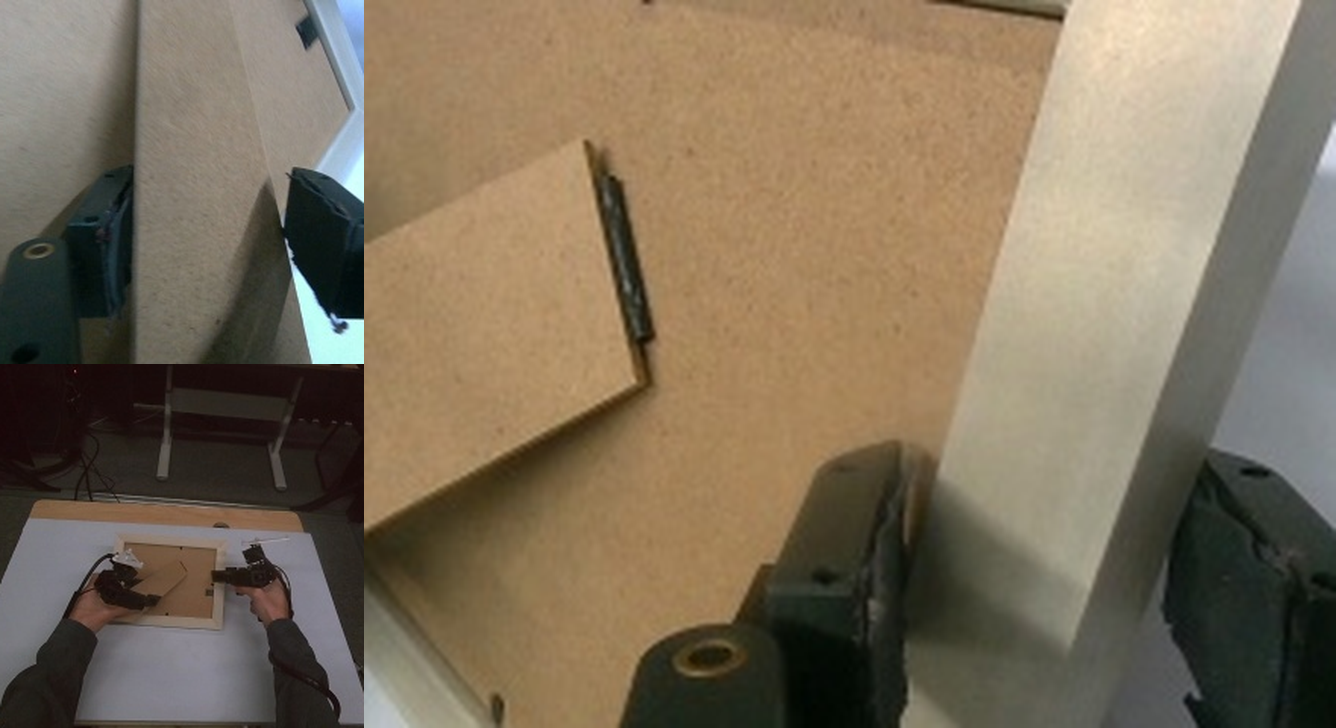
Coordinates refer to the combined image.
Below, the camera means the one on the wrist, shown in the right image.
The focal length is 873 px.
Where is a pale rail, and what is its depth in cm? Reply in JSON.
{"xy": [1146, 302], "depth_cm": 7.9}
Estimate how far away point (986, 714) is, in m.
0.094
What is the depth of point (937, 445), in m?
0.106
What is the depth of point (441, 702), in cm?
21.3
